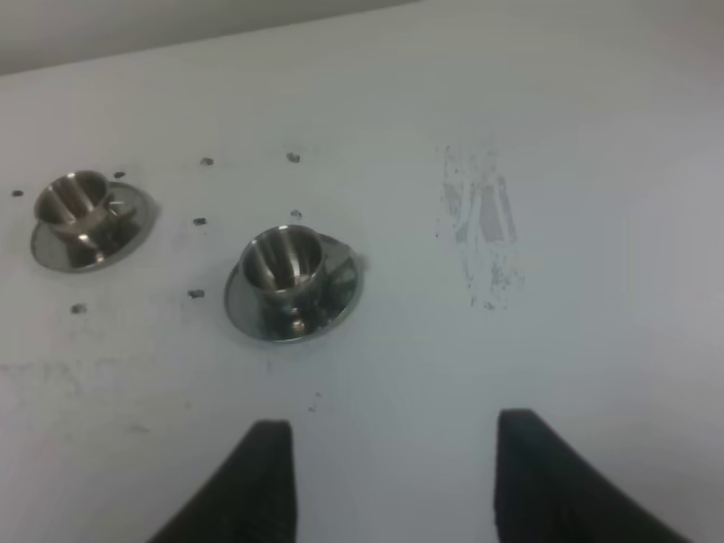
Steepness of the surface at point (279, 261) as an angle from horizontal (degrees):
52
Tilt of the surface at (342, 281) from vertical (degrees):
54
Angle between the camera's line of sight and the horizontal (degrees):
49
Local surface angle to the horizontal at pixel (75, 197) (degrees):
36
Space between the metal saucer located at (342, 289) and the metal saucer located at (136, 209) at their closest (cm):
9
